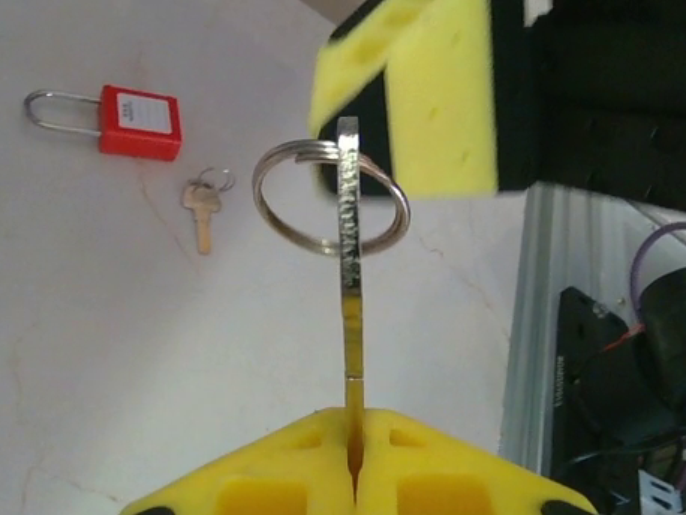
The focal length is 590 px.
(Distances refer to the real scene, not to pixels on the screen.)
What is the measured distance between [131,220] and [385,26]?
244mm

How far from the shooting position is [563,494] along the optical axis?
6.7 cm

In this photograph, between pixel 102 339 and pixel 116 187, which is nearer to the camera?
pixel 102 339

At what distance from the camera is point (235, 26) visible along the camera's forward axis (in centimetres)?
47.0

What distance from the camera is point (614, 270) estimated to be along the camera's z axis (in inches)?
21.92

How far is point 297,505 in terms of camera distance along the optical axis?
0.236 feet

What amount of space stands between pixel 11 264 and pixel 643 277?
0.546 metres

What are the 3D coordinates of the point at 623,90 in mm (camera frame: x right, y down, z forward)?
(68, -40, 138)

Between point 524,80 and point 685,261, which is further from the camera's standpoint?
point 685,261

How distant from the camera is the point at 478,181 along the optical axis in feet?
0.488

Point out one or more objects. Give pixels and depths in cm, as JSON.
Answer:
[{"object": "worktop", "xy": [33, 360], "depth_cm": 27.0}, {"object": "key", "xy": [351, 258], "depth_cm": 7.7}, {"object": "padlock", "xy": [140, 122], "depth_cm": 34.5}]

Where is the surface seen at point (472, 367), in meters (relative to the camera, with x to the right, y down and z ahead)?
(0.088, 0.074, 0.402)

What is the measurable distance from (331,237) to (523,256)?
186mm

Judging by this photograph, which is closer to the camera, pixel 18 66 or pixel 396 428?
pixel 396 428

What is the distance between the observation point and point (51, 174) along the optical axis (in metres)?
0.322

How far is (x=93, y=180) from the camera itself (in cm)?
33.4

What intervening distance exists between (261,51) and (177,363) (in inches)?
10.89

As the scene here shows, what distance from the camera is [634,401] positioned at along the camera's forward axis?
368mm
